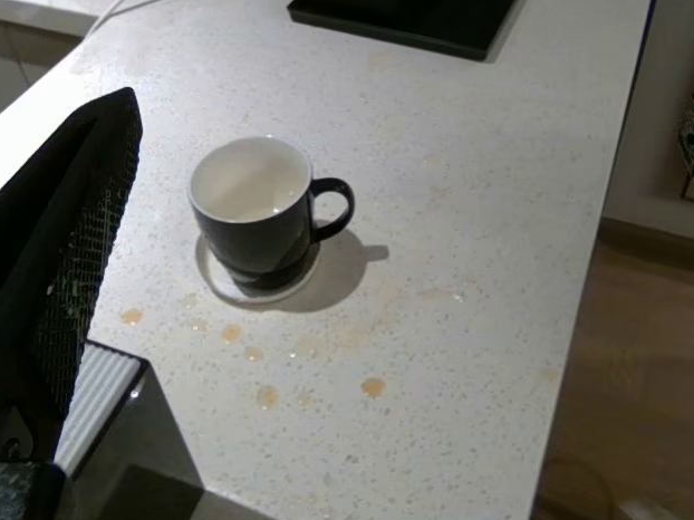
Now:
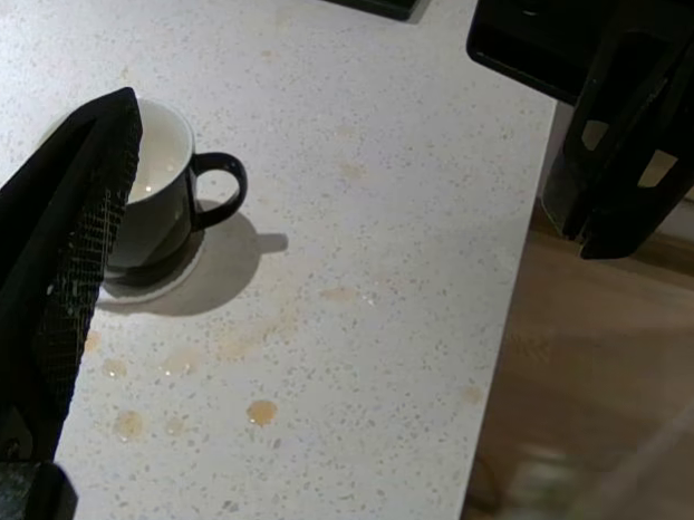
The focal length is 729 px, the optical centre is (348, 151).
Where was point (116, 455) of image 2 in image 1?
[260, 419]
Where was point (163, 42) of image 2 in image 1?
[275, 90]
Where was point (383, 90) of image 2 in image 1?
[465, 122]
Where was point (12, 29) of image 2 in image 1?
[152, 85]
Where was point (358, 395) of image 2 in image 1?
[452, 374]
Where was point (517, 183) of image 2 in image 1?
[585, 198]
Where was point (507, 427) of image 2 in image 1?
[602, 444]
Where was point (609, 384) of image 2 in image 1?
out of view
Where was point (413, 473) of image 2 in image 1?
[500, 436]
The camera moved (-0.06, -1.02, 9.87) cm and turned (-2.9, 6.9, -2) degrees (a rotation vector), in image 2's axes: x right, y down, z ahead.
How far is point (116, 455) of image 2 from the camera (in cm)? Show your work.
In image 1: (260, 419)
Lens distortion: small
With the camera's turn undone = (260, 419) rotated by (2.9, -6.9, 2) degrees = (163, 379)
Parallax in y = 379 - 455 = -76 px
Pixels from centre = 379 - 151 = 228 px
Depth = (focal length · move down - pixels from centre · move ahead) / parallax = (729 · (-1.02) - 228 · 9.87) / (-76) = (-743.58 - 2250.36) / (-76) = -2993.94 / (-76) = 39.4 cm
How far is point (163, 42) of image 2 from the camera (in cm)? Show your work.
In image 1: (275, 90)
Lens distortion: small
With the camera's turn undone = (275, 90) rotated by (2.9, -6.9, 2) degrees = (187, 47)
Parallax in x = 187 - 163 = 24 px
Pixels from centre = 187 - 348 = -161 px
Depth = (focal length · move right - pixels from centre · move ahead) / parallax = (729 · (-0.06) - (-161) · 9.87) / 24 = (-43.74 - (-1589.07)) / 24 = 1545.33 / 24 = 64.4 cm
